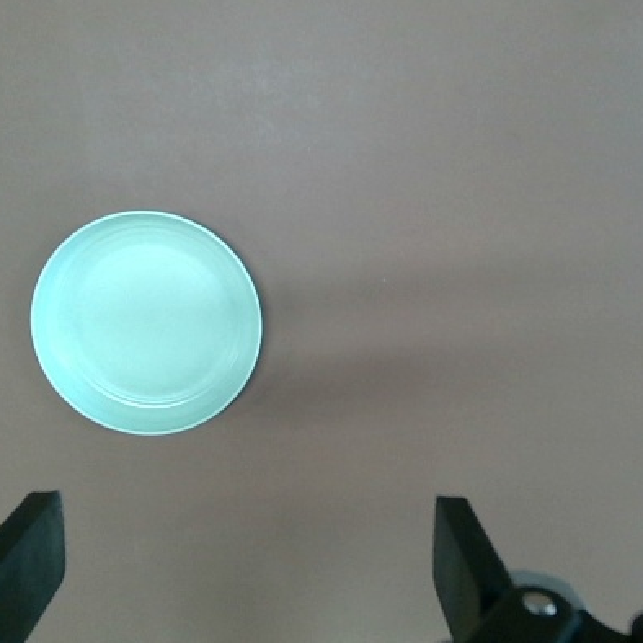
Could you estimate how far the blue plate at 146,305 is from the fingertips of the gripper?
(a) 90 mm (b) 418 mm (c) 42 mm (d) 194 mm
(b)
